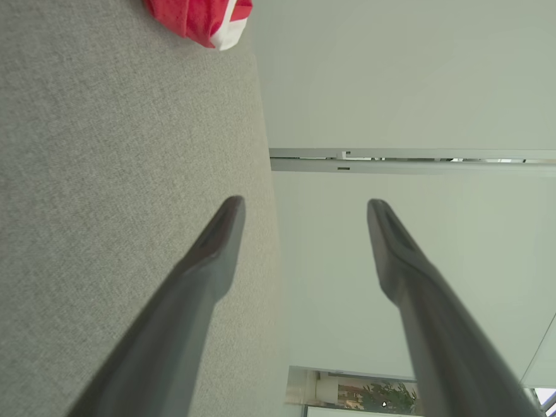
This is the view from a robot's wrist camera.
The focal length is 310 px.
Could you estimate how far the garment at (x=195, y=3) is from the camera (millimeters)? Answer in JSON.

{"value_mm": 179}

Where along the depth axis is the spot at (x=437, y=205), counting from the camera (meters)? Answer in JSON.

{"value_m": 0.873}

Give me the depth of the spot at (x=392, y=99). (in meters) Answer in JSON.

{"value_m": 0.739}

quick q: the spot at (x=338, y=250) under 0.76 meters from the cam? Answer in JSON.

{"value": false}

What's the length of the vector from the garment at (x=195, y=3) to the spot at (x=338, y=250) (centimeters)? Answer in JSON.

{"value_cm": 93.0}

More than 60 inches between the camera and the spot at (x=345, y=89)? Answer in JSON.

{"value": false}

